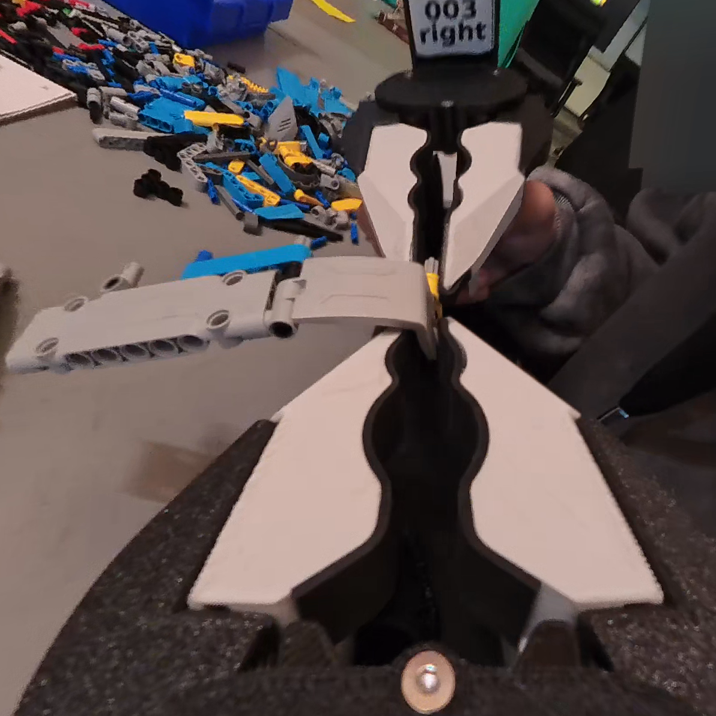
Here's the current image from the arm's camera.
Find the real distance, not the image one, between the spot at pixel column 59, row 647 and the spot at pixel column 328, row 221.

34.1 cm

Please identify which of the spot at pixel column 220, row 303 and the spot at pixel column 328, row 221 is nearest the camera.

the spot at pixel column 220, row 303

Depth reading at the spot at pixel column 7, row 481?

17.9 cm

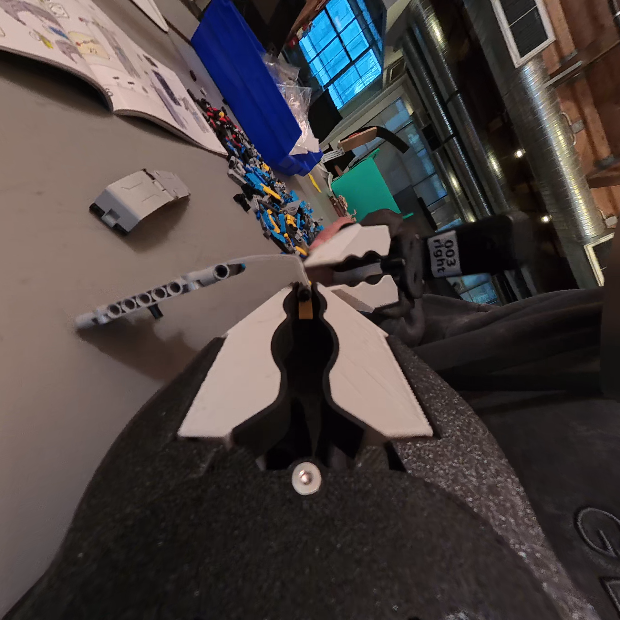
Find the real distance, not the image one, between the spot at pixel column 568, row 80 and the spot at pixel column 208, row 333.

474.1 cm

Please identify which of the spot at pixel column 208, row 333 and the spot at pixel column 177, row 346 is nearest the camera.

the spot at pixel column 177, row 346

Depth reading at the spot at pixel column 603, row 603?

13.7 cm

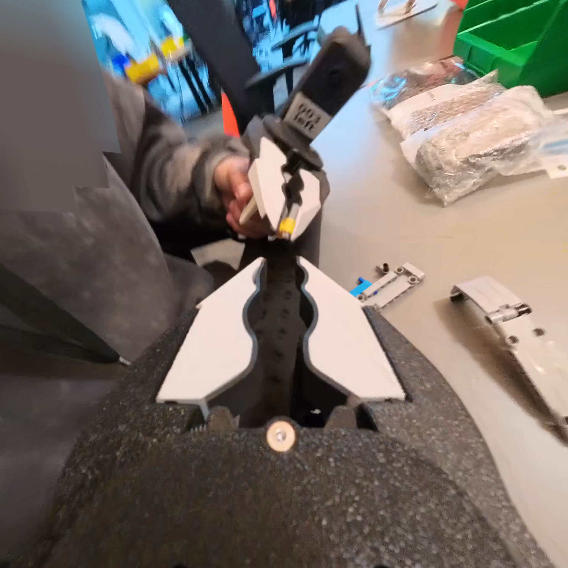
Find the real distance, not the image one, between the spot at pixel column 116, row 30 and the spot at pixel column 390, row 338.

476.4 cm

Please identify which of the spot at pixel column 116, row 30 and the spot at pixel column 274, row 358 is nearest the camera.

the spot at pixel column 274, row 358

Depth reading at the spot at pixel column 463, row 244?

23.6 cm

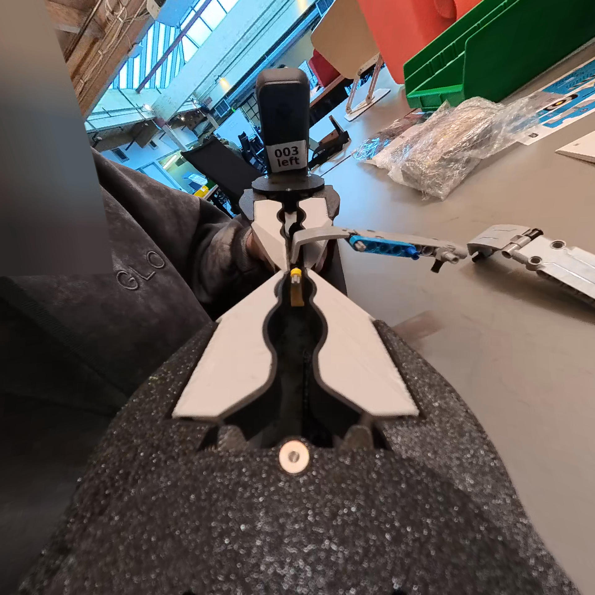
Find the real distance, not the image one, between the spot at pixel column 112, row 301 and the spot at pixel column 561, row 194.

40.3 cm

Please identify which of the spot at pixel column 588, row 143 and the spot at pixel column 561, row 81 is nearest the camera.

the spot at pixel column 588, row 143

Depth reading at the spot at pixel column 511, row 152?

29.1 cm

